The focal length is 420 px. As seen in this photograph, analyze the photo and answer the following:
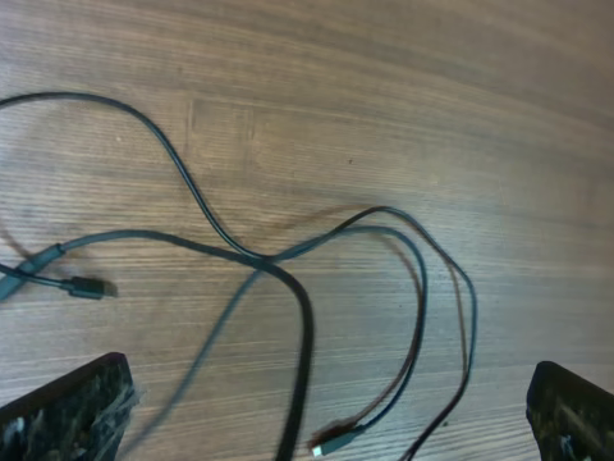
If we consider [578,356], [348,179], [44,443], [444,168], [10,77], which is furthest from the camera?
[578,356]

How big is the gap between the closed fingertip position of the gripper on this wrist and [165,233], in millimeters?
179

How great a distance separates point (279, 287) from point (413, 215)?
116 millimetres

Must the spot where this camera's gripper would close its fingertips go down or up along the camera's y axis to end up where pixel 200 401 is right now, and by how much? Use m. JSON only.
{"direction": "down", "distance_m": 0.072}

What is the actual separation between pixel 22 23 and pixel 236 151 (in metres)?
0.122

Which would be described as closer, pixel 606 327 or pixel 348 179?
pixel 348 179

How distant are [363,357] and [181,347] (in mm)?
128

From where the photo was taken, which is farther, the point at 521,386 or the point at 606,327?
the point at 606,327

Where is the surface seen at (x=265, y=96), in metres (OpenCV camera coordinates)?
(-0.026, -0.084, 0.265)

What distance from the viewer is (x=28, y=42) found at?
220mm

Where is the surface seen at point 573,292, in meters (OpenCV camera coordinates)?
(0.259, 0.060, 0.383)

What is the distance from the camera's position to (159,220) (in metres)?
0.247

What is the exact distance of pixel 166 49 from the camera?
24.3 cm

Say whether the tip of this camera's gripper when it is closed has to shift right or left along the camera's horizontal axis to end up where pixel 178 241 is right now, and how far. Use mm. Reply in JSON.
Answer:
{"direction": "left", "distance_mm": 81}

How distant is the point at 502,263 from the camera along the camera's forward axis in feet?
1.136

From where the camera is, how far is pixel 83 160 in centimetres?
23.1

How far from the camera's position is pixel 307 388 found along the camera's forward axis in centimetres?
28.7

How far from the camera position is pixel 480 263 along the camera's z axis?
0.337m

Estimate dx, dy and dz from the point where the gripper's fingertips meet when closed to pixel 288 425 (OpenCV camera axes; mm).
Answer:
(-18, 99, 188)

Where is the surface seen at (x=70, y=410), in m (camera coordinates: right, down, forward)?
(-0.042, 0.032, 0.077)

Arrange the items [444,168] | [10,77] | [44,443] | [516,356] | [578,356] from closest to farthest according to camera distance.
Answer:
[44,443] < [10,77] < [444,168] < [516,356] < [578,356]

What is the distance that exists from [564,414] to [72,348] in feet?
0.786

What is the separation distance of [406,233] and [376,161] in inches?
2.30

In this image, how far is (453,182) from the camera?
322 millimetres

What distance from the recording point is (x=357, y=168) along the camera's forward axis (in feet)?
0.954

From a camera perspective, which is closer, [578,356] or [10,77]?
[10,77]

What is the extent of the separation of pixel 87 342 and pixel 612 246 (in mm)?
466
